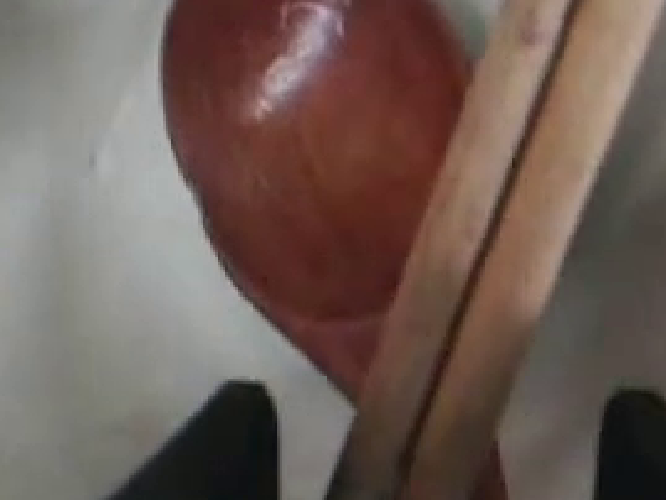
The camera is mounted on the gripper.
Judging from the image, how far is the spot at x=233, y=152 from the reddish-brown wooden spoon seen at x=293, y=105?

1.0 cm

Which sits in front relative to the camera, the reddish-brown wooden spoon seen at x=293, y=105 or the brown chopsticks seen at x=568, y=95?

The brown chopsticks

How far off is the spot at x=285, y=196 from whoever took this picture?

14.9 cm

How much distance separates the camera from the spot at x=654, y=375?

16.3 cm

